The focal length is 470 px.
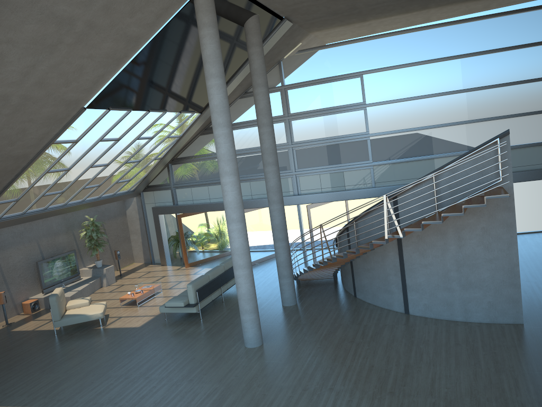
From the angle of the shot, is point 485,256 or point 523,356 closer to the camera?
point 523,356

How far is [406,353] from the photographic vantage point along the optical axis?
8267 mm

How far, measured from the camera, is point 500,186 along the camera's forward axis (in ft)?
28.1

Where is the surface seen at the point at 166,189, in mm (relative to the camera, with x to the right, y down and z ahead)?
(-3889, -524, 17551)

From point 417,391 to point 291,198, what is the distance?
8.65 meters

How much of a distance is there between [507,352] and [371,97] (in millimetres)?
8486

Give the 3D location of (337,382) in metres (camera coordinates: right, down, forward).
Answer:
(1.08, 2.90, 7.62)

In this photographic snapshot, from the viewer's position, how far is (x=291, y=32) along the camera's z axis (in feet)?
43.3

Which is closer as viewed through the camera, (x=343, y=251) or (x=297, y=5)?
(x=297, y=5)

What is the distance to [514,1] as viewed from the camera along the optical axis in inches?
539

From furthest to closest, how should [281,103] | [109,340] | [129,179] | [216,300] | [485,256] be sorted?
1. [129,179]
2. [281,103]
3. [216,300]
4. [109,340]
5. [485,256]

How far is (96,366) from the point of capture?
9.52 meters

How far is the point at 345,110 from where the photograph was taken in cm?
1431

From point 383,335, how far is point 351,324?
0.90 metres

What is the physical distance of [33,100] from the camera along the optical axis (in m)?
8.56

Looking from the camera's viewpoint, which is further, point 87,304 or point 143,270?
point 143,270

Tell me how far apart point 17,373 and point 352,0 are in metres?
11.2

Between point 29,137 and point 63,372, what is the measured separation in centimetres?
483

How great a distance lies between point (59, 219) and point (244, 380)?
34.3 ft

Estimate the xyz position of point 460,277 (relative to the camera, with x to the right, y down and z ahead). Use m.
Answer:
(3.69, 1.44, 9.15)

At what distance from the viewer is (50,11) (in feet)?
22.4

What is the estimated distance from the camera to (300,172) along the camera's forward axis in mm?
15032

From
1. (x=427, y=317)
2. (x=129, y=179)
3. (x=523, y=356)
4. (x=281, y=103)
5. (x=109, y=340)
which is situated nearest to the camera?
(x=523, y=356)
